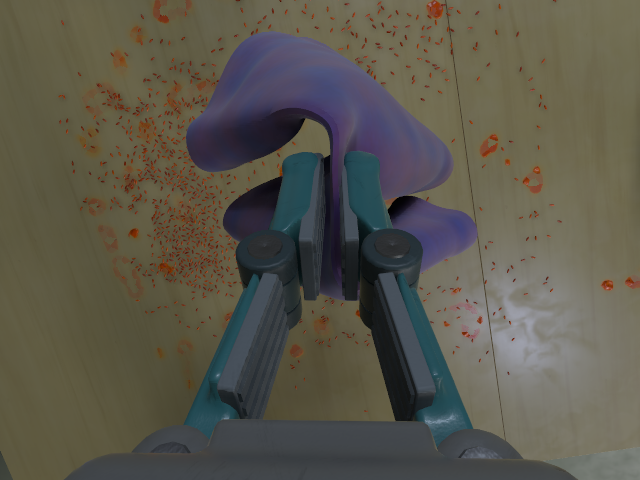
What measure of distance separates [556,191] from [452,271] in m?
0.148

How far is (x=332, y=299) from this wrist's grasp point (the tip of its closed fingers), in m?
0.398

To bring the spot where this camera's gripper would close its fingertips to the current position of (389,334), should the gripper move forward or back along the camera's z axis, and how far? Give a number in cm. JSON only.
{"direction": "back", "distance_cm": 4.8}

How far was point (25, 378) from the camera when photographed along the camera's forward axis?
22.43 inches

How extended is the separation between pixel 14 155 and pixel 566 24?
638 mm

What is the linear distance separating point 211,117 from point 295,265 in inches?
4.88

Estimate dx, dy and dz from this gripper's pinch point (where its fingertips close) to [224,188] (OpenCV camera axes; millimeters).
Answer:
(-117, -50, 363)

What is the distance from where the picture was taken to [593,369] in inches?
20.89

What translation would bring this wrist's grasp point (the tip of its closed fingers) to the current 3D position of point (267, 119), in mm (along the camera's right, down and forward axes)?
(-23, -33, 17)

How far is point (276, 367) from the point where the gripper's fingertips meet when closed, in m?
0.055

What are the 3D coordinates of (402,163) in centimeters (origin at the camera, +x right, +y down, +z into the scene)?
(3.4, -3.1, 17.3)

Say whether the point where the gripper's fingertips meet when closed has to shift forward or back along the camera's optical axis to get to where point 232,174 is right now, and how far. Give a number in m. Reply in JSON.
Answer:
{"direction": "forward", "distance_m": 0.359}

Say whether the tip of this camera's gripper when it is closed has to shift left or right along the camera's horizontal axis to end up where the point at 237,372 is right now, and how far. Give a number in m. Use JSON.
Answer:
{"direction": "left", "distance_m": 0.019}

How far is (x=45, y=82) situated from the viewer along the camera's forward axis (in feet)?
1.575

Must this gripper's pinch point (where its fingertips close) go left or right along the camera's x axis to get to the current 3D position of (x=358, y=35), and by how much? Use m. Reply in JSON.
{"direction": "right", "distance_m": 0.038}

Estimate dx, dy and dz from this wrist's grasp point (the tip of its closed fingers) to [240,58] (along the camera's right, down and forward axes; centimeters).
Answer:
(-4.4, -8.2, 7.9)

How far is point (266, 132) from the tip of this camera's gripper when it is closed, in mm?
45

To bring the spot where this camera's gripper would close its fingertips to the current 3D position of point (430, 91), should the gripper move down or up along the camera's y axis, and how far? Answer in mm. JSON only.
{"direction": "up", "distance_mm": 153}

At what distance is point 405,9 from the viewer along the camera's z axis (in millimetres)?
446

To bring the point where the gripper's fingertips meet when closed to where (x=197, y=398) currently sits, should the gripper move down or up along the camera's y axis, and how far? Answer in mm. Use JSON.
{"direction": "down", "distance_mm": 42}
